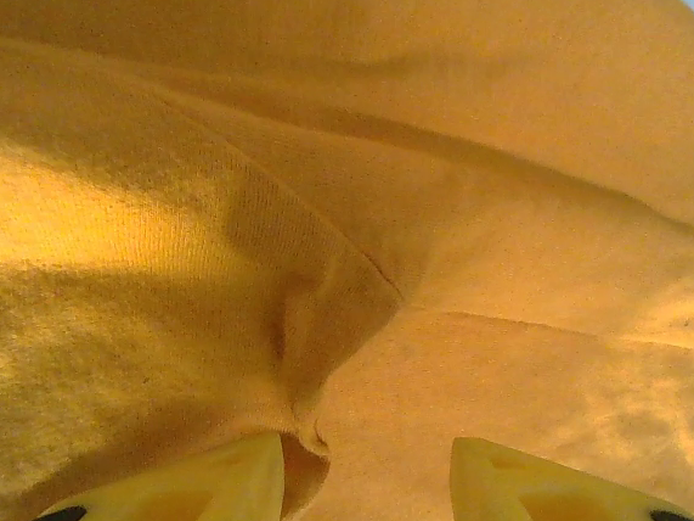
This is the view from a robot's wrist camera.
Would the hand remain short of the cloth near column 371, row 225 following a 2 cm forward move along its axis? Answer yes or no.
yes
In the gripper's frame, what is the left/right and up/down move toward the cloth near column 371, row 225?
right 0.1 cm / up 3.5 cm
